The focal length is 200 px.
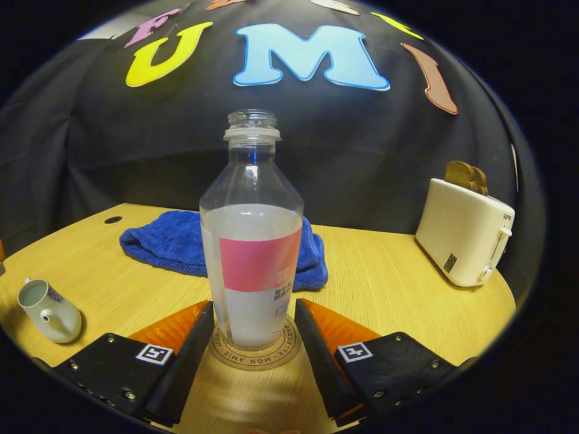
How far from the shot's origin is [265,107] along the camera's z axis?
0.347 metres

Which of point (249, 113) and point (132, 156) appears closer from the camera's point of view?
point (249, 113)

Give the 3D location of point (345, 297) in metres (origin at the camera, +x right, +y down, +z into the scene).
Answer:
(0.072, 0.107, 0.206)

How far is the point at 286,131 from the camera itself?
0.364 m

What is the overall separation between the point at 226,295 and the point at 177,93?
542mm

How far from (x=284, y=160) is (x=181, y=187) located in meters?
0.280

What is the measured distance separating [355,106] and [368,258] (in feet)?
1.104

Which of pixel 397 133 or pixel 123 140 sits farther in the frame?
pixel 123 140

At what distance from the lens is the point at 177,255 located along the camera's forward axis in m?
0.224

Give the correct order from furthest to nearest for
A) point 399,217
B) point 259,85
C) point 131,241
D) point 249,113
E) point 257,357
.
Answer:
point 399,217 > point 259,85 > point 131,241 > point 257,357 > point 249,113

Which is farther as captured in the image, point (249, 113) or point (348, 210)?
point (348, 210)

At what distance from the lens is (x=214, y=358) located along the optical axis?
111mm

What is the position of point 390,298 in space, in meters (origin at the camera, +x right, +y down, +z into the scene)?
(0.133, 0.112, 0.198)

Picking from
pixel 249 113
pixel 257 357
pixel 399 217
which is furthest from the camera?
pixel 399 217

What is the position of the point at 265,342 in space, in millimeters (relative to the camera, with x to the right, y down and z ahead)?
(-13, 110, 118)

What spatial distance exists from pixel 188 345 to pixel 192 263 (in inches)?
6.54

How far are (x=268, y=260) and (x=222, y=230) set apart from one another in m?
0.026

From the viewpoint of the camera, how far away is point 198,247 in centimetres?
24.6

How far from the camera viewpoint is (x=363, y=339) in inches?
3.28

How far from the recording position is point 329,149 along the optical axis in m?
0.368

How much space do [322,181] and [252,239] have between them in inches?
13.45

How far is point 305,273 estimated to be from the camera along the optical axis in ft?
0.700

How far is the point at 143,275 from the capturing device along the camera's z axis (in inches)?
7.63
